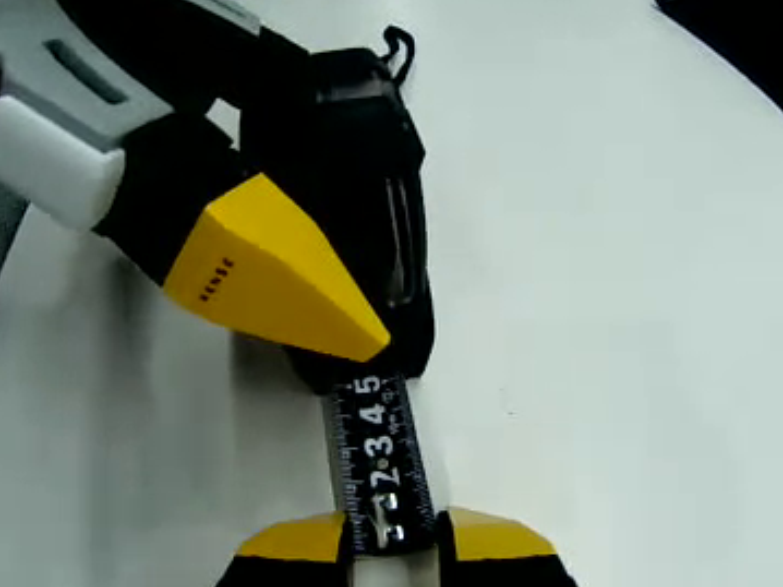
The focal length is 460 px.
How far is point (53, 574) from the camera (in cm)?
11.1
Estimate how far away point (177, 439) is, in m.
0.142
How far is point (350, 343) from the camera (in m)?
0.103
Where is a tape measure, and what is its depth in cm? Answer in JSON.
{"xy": [376, 459], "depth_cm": 12.1}
